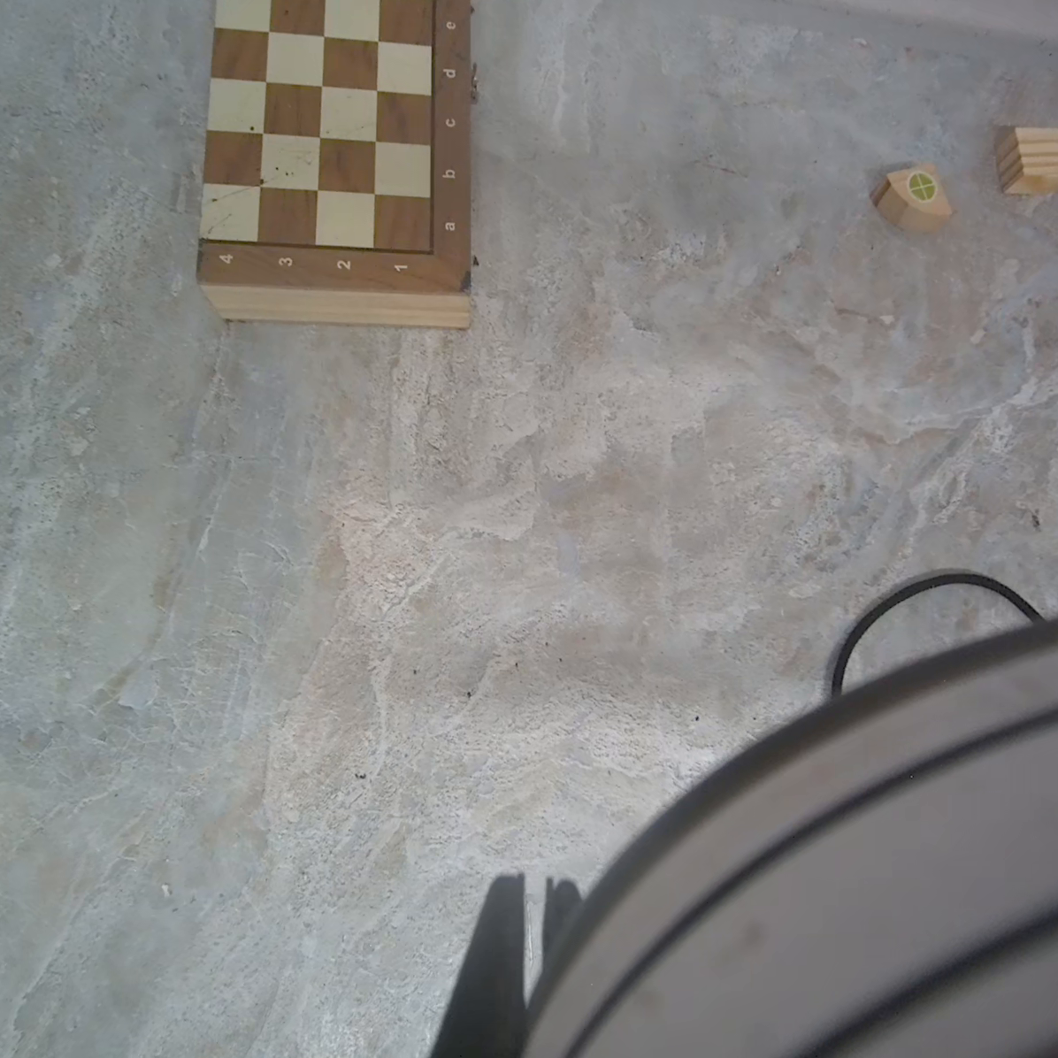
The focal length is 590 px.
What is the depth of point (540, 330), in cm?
30.7
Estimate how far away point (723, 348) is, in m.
0.316
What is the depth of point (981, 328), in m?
0.334
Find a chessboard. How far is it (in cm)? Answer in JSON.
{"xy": [336, 130], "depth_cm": 27.7}
